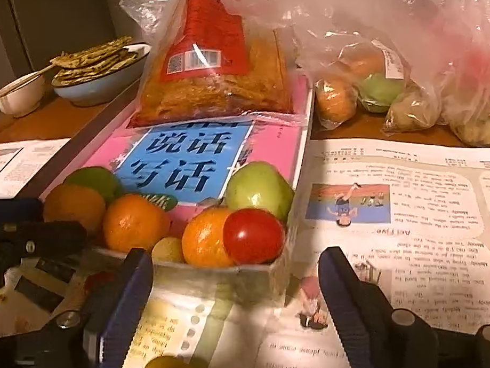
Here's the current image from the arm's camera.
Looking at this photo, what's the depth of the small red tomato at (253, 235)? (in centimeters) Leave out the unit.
14.4
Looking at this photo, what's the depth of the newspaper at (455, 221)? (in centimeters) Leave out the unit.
19.4
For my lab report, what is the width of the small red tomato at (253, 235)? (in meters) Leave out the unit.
0.028
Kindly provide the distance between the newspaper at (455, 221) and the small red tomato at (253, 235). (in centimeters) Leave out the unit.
15.6
